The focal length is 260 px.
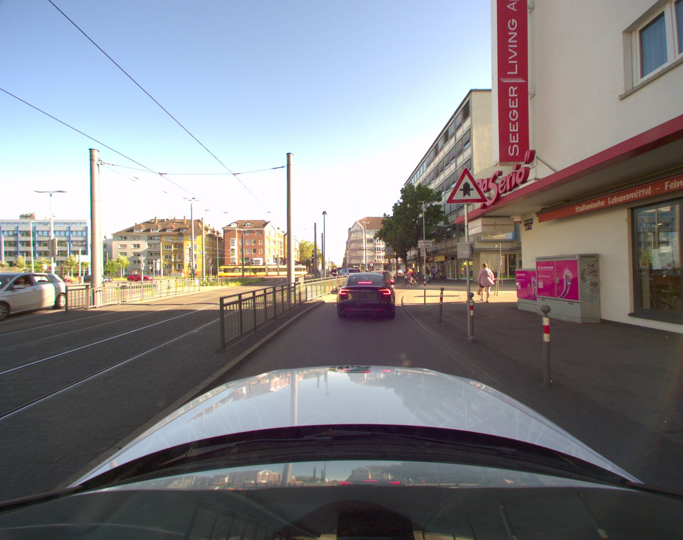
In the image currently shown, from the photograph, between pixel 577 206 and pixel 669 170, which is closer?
pixel 669 170

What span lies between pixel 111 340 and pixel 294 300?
4.96 metres

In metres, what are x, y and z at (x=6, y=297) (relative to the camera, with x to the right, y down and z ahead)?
(-11.08, 0.95, 8.34)

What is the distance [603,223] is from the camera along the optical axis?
6.26 metres

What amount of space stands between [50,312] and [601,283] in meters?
17.8

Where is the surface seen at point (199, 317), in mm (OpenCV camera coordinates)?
(-4485, 1482, 7787)

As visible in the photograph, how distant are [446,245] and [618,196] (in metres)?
29.4

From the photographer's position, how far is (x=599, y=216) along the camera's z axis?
6363mm

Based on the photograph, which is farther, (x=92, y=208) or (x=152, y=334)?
(x=92, y=208)

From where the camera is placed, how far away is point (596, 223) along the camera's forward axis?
643 cm

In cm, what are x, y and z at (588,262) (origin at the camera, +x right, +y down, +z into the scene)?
(606, -15, 639)

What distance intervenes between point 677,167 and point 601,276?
2610mm

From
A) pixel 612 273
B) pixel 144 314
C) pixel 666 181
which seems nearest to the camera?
pixel 666 181

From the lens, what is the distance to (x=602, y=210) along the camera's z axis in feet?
20.5

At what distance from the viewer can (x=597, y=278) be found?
21.0ft

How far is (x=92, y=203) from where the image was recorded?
10.5 m

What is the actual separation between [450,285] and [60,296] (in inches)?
922

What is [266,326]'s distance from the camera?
640cm

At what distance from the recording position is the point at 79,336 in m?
5.72

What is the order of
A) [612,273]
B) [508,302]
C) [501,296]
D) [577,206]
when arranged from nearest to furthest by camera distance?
1. [612,273]
2. [577,206]
3. [508,302]
4. [501,296]

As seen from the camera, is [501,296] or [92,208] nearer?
[92,208]

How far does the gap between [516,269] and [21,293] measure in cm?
1721

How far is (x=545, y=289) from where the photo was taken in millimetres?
7421
